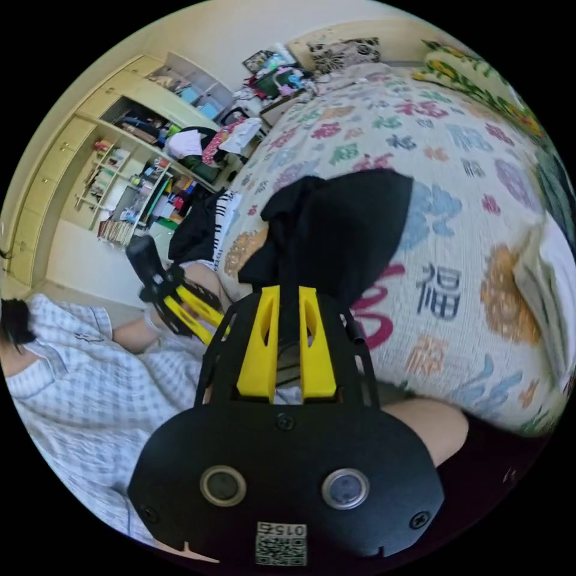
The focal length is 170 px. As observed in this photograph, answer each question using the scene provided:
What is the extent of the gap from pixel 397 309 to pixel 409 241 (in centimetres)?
11.3

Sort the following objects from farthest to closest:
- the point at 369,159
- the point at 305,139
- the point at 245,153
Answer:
the point at 245,153 > the point at 305,139 > the point at 369,159

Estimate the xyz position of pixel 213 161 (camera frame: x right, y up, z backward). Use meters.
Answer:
(-0.595, 1.063, -1.057)

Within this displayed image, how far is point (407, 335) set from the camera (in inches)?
7.75

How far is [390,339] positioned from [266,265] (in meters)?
0.281

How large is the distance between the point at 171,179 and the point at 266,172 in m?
1.901

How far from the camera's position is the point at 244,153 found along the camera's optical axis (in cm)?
122.7

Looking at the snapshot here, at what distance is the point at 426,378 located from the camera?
0.169 meters

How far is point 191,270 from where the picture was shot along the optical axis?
0.496m

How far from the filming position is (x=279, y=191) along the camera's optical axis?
38.2 centimetres

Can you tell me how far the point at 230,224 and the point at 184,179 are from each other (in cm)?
180.7

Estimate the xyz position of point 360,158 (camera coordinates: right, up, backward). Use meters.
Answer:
(0.182, 0.325, -0.314)

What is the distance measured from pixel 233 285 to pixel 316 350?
43.7 centimetres

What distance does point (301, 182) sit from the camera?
13.68 inches

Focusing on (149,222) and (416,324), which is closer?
(416,324)

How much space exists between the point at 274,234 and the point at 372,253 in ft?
0.696

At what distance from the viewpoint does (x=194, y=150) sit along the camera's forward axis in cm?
104.4

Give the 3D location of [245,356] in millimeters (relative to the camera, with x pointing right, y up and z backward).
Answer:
(-18, -29, -71)

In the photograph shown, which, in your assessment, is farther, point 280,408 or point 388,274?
point 388,274

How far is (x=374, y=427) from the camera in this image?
4.0 cm

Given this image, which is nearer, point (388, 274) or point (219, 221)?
point (388, 274)

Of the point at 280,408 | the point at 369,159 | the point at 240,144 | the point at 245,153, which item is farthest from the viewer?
the point at 245,153

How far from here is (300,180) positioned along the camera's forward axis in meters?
0.352
